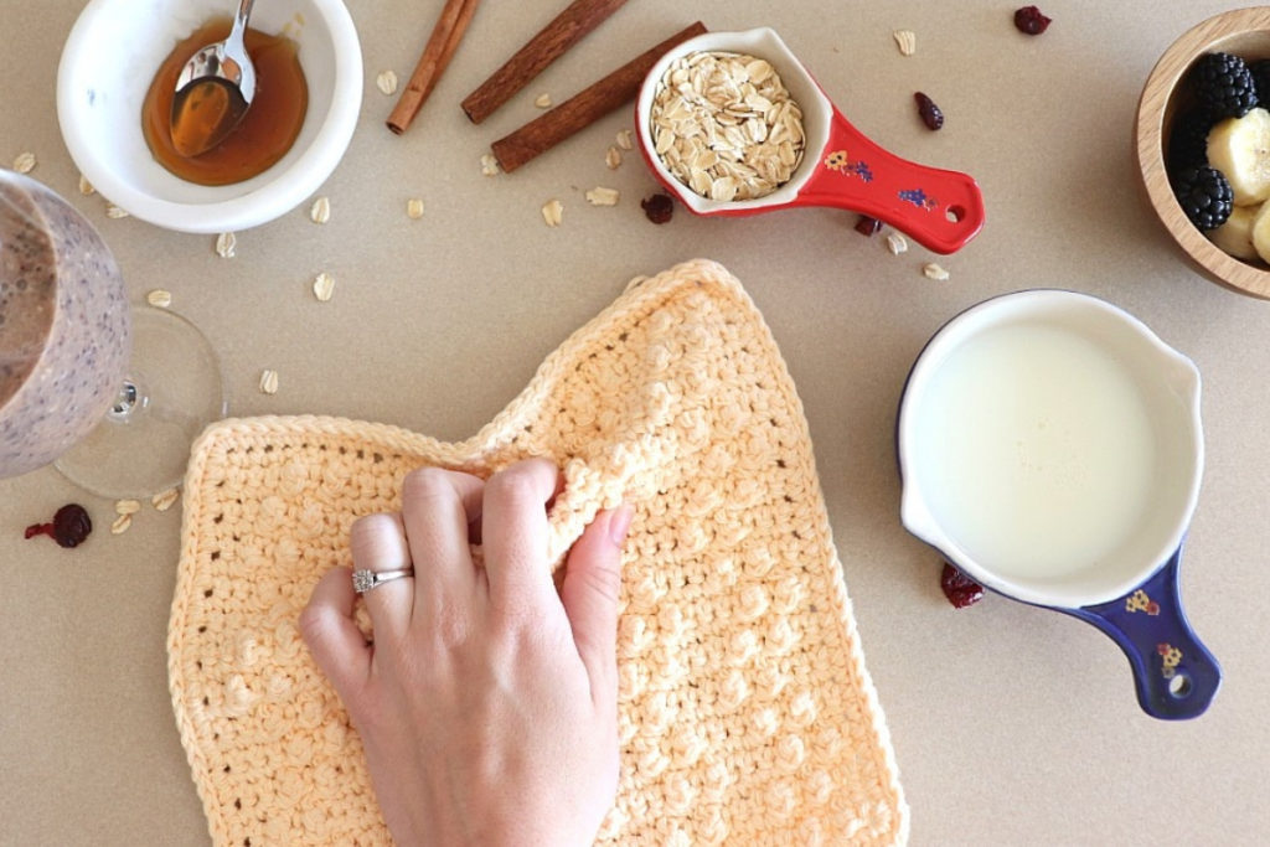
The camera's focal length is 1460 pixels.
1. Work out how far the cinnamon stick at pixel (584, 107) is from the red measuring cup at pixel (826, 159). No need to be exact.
8 centimeters
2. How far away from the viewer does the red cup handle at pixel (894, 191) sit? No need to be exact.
48 centimeters
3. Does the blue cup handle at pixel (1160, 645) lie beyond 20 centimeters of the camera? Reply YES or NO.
YES
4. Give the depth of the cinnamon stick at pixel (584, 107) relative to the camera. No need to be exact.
50 centimeters
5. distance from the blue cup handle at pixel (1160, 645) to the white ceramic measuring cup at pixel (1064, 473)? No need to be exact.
6 centimeters
